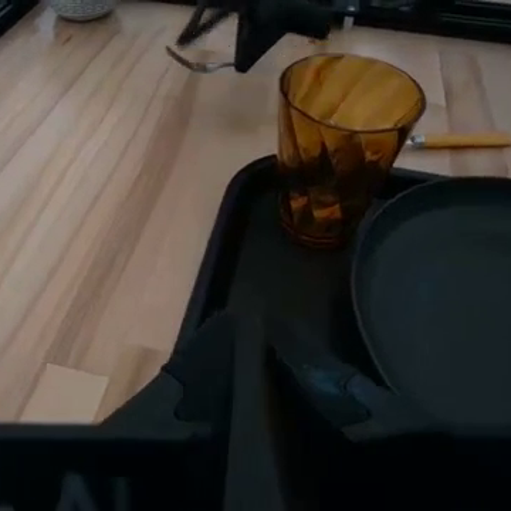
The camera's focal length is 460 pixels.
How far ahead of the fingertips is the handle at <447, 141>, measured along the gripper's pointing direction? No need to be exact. 0.35 meters ahead.
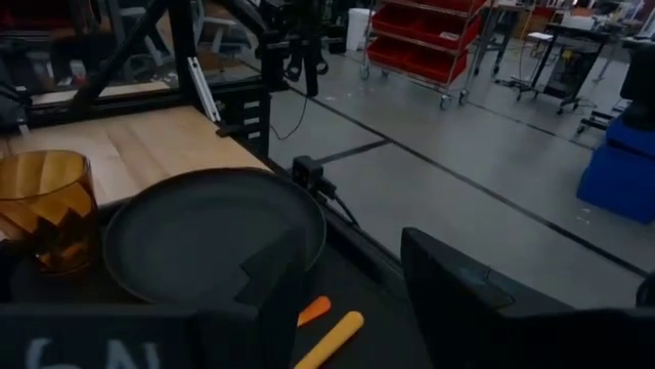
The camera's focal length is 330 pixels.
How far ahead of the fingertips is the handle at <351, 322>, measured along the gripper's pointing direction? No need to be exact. 0.17 meters ahead.
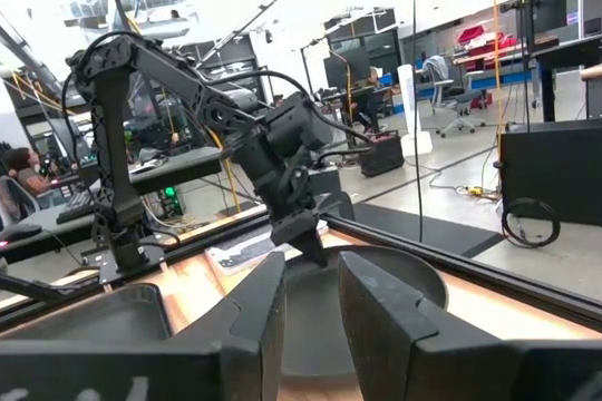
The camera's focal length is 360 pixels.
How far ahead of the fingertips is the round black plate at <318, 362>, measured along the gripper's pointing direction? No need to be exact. 0.19 meters ahead.
